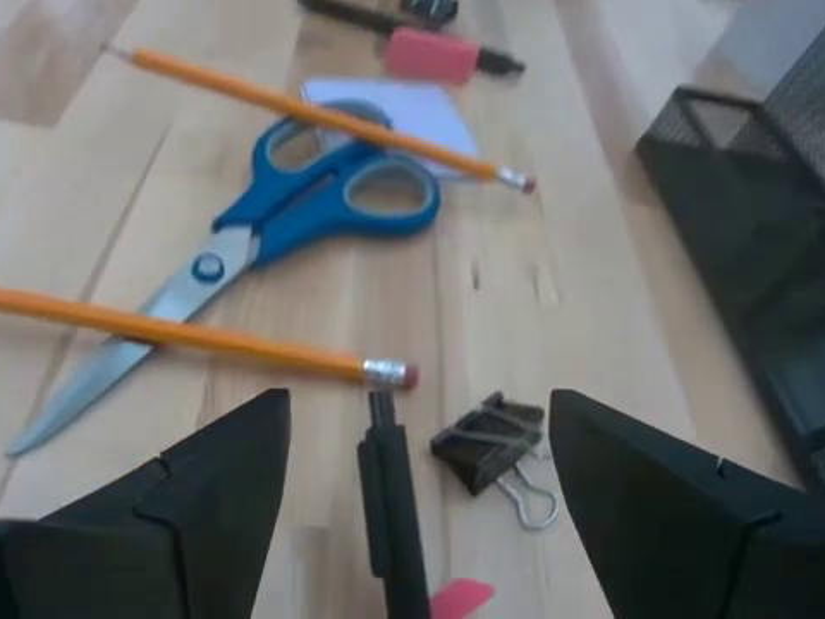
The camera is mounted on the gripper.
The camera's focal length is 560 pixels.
Q1. Dragging a cursor across the photo from the right edge to the left edge, which would it pass first, the binder clip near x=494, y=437 or the scissors?
A1. the binder clip

Q2. Scanning the photo from top to bottom, which of the binder clip or the scissors would you reach first?
A2. the scissors

Q3. If the binder clip and the scissors were both pushed leftward across the camera's view, which of the scissors or the binder clip would be in the lead?
A3. the scissors

Q4. If rows were numbered upward starting from the bottom edge, which of the scissors or the binder clip would be in a higher-numbered row?
A4. the scissors

